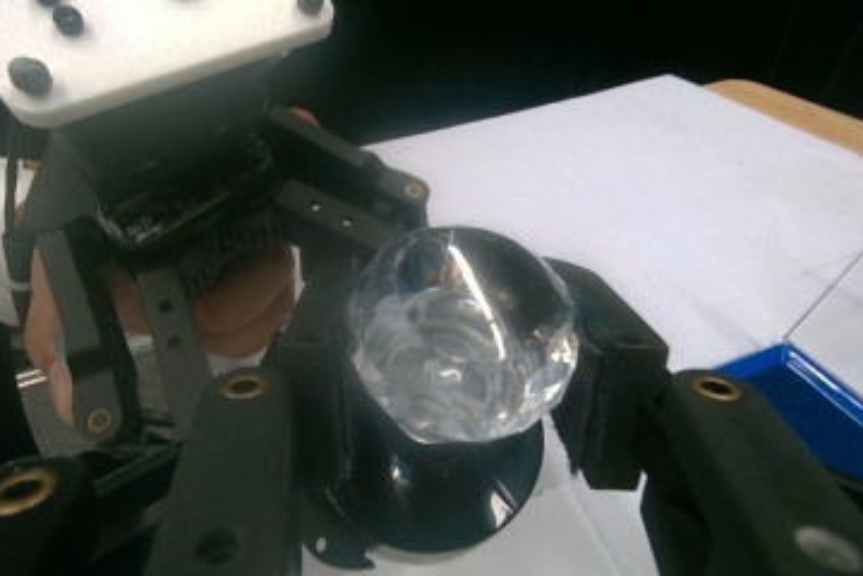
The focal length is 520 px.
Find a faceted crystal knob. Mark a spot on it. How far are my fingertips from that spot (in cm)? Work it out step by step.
Where the fingertips would meet: at (447, 318), depth ≈ 11.2 cm
Faceted crystal knob: at (461, 306), depth ≈ 8.2 cm
Ahead = object depth - fingertip depth = 8.2 - 11.2 = -3.0 cm
Right of the fingertips ≈ 0.0 cm
Down from the fingertips ≈ -0.4 cm
Total distance = sqrt(ahead^2 + right^2 + down^2) = sqrt((-3.0)^2 + 0.0^2 + (-0.4)^2) = 3.0 cm
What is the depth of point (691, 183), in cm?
37.3
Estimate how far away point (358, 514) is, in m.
0.10
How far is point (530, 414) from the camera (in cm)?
7.7
